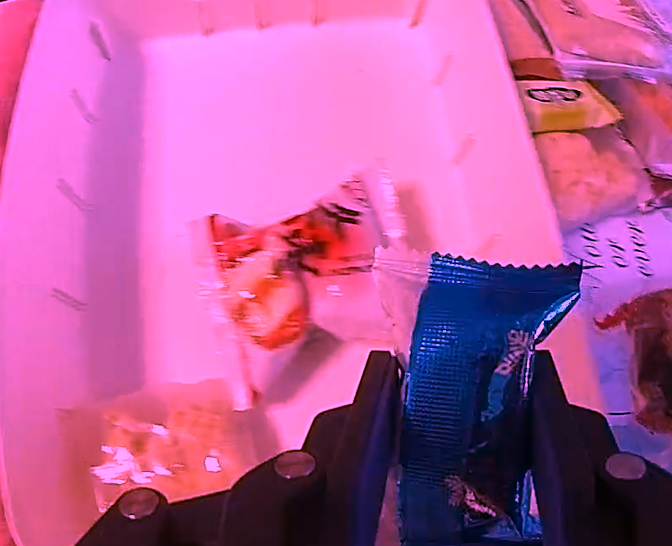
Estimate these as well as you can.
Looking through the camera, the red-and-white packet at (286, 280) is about 9.4 inches away.
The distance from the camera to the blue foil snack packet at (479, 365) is 4.3 inches.
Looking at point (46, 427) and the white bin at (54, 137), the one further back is the white bin at (54, 137).
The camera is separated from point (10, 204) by 8.4 inches.
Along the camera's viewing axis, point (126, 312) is 11.4 inches out.
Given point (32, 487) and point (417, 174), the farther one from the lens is point (417, 174).
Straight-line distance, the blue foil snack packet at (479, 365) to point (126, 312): 9.3 inches.
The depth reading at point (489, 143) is 10.4 inches.
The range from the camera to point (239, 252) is 9.7 inches.
